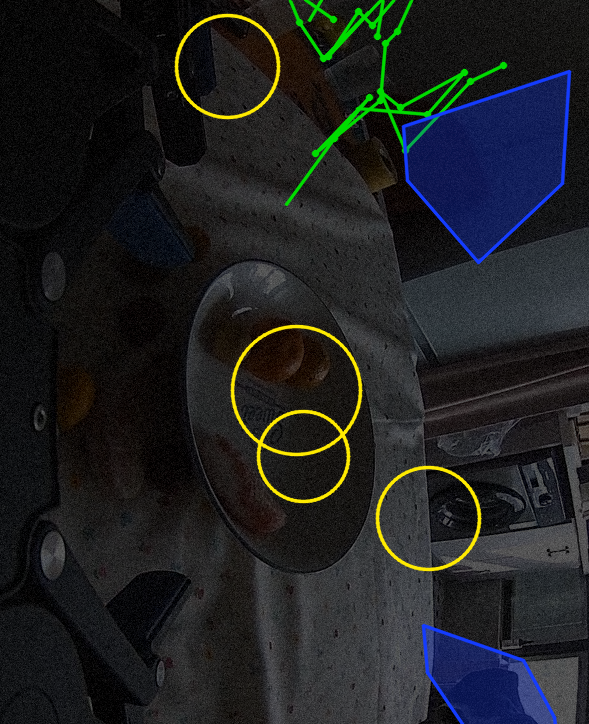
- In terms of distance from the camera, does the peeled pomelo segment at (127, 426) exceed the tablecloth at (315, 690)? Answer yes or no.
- No
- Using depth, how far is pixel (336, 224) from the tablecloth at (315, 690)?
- The actual distance between pixel (336, 224) and the tablecloth at (315, 690) is close to 467 millimeters.
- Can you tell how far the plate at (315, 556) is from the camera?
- The plate at (315, 556) sits 286 millimeters from the camera.
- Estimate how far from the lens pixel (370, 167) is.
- From the viewpoint of this photo, pixel (370, 167) is 654 millimeters away.
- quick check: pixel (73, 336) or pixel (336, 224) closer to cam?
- The nearer to the camera, of pixel (73, 336) and pixel (336, 224), is pixel (73, 336).
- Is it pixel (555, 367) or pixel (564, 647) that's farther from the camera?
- Checking pixel (555, 367) against pixel (564, 647), the farther from the camera turns out to be pixel (564, 647).
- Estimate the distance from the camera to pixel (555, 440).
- The image puts pixel (555, 440) at a depth of 1494 millimeters.
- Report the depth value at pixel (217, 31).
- Pixel (217, 31) sits 447 millimeters from the camera.
